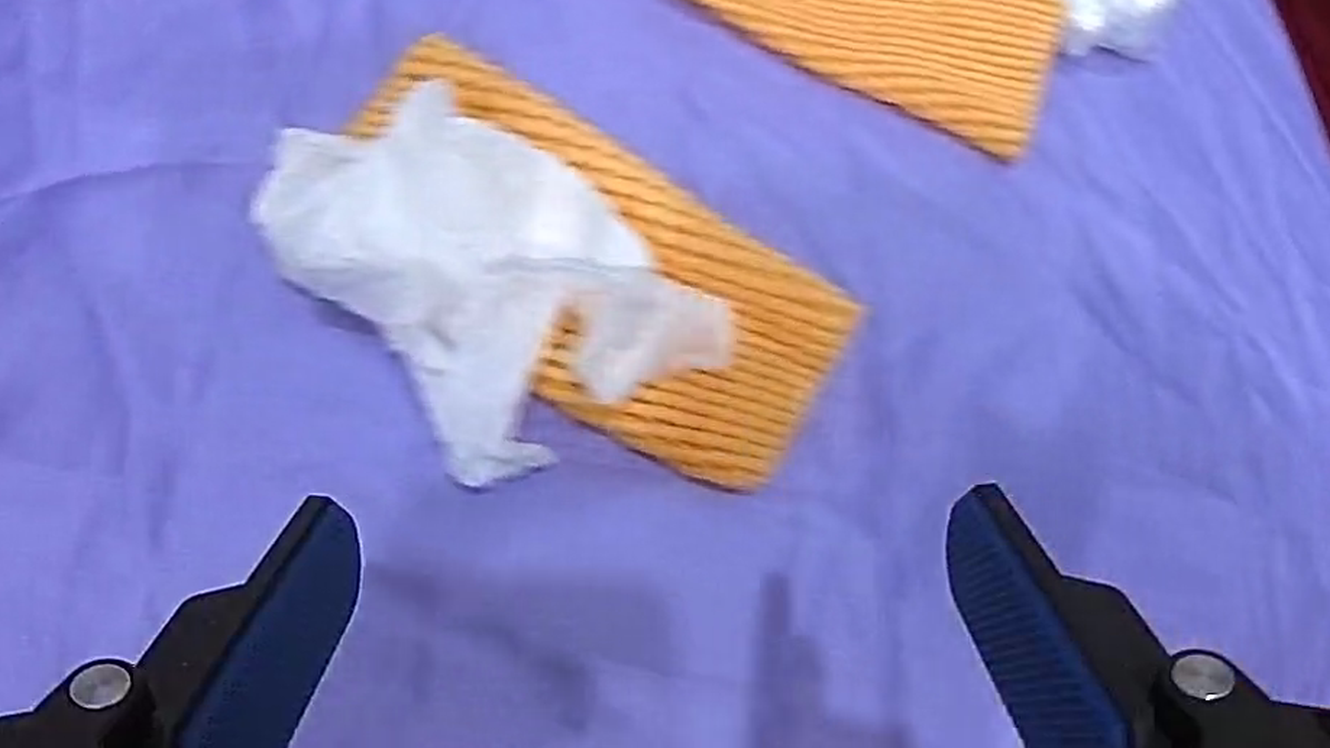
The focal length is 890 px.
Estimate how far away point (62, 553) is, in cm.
16.3
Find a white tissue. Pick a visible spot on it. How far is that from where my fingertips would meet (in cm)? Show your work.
Where the fingertips would meet: at (646, 486), depth ≈ 13.1 cm
White tissue: at (455, 233), depth ≈ 18.6 cm
Ahead = object depth − fingertip depth = 18.6 − 13.1 = 5.5 cm
Right of the fingertips ≈ -4.0 cm
Down from the fingertips ≈ -3.9 cm
Straight-line distance = √(ahead² + right² + down²) = √(5.5² + (-4.0)² + (-3.9)²) = 7.8 cm
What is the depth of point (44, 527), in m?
0.164
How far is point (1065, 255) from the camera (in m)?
0.265
